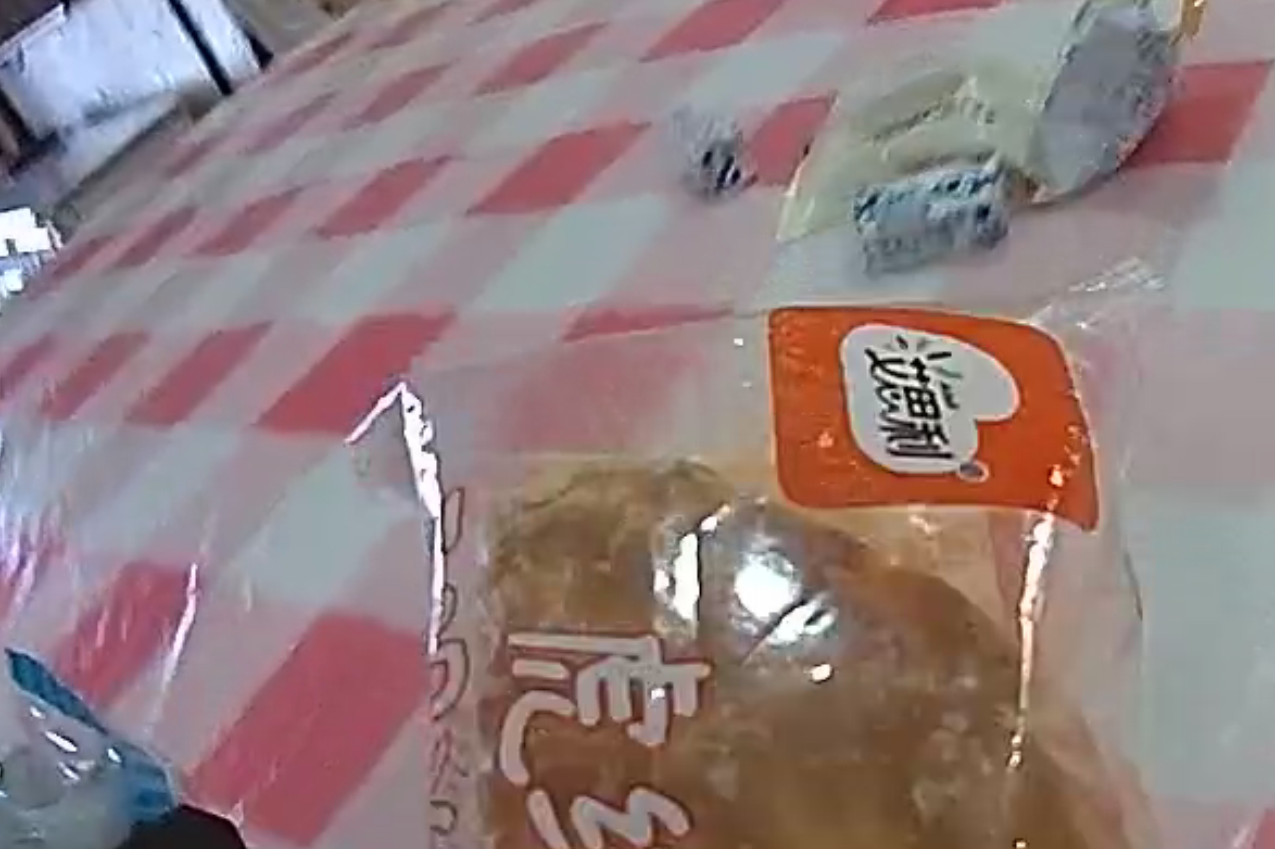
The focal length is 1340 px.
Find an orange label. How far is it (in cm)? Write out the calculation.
Location: (882, 400)
Endpoints: (772, 401), (1090, 426)
Size in the image = √((1090 - 772)² + (426 - 401)²) = 319 px
Real size ≈ 2.6 cm
Distance from the camera = focal length · real size / size in the image = 1340 · 2.6 / 319 = 10.9 cm
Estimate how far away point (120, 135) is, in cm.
303.1
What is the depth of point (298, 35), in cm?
124.1
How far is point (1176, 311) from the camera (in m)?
0.264
